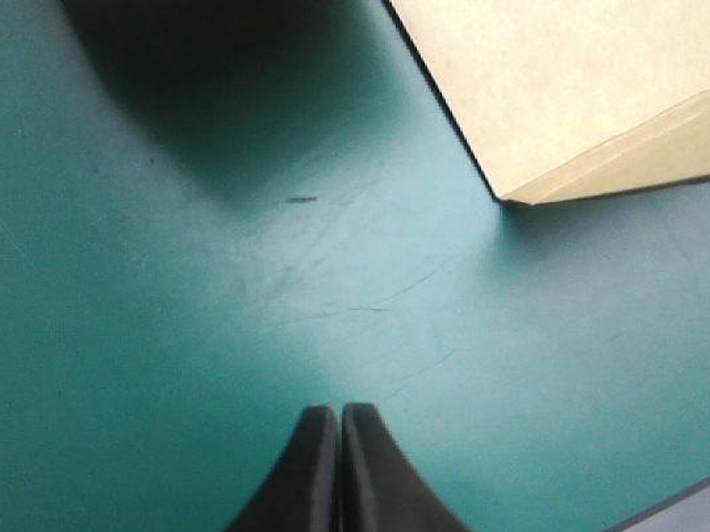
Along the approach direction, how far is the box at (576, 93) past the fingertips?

12.4 centimeters

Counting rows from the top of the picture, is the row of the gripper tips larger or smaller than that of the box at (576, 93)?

larger

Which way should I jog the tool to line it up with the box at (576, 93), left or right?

right

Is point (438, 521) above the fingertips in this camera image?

no

